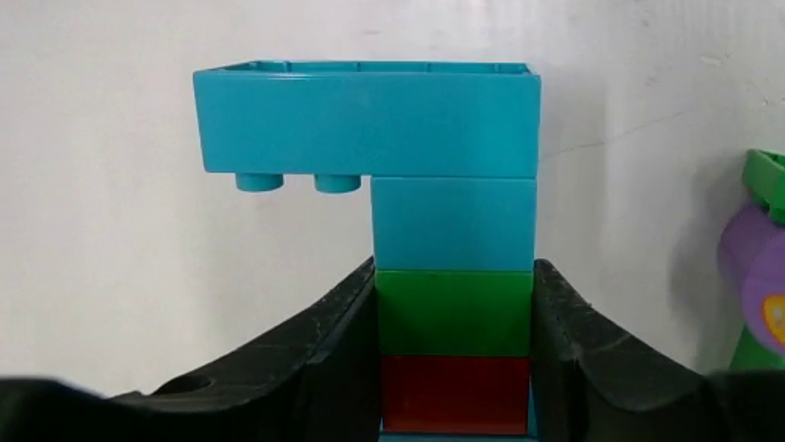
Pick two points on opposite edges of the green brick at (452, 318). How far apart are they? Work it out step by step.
True size ≈ 1.8 cm
Edges: (452, 354), (453, 272)
Size in the image = sqrt((453 - 452)^2 + (354 - 272)^2) = 82 px
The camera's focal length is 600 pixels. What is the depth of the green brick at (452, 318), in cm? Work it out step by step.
Depth = focal length * true size / size in the image = 600 * 1.8 / 82 = 13.2 cm
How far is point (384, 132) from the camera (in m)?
0.111
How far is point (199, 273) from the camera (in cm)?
22.3
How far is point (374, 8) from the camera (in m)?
0.185
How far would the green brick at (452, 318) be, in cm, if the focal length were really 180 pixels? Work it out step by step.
Depth = focal length * true size / size in the image = 180 * 1.8 / 82 = 4.0 cm
